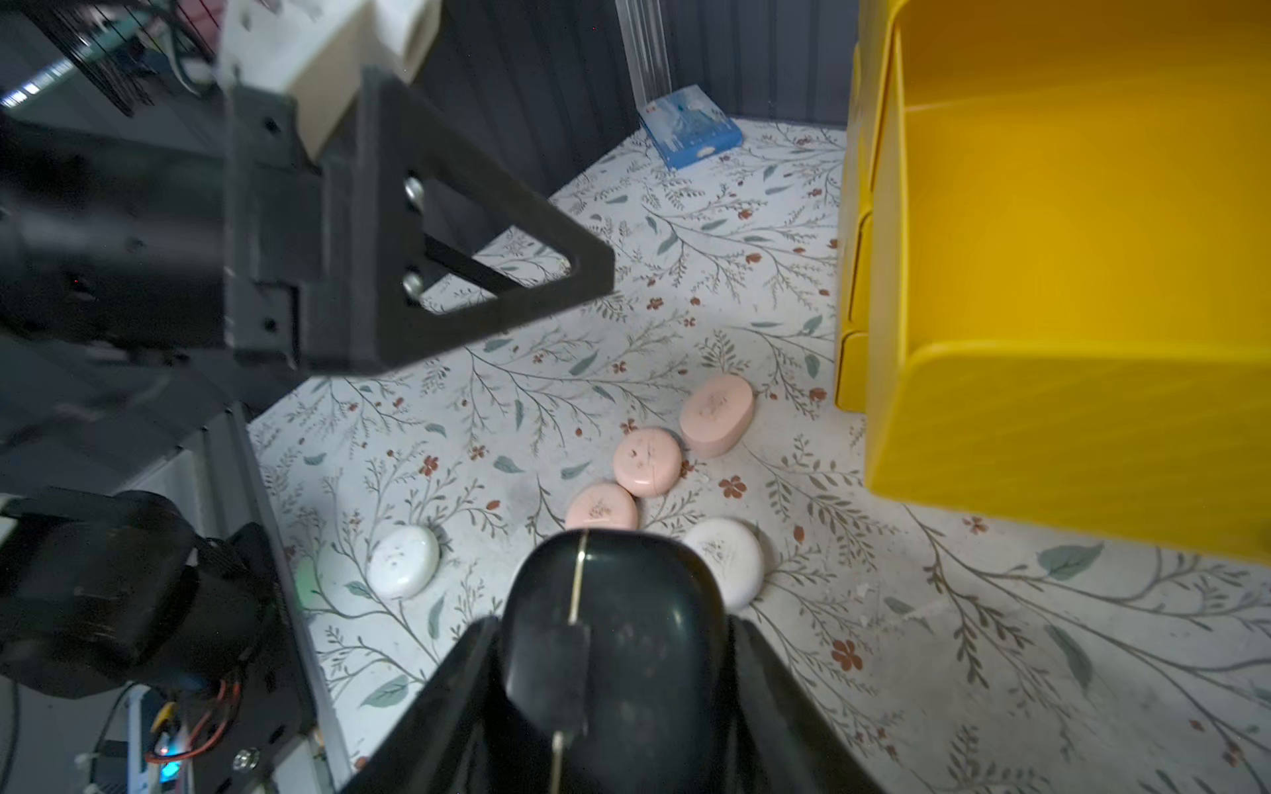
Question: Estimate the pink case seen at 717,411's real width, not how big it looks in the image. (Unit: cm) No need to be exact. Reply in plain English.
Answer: Edge to edge, the pink case seen at 717,411 spans 6 cm.

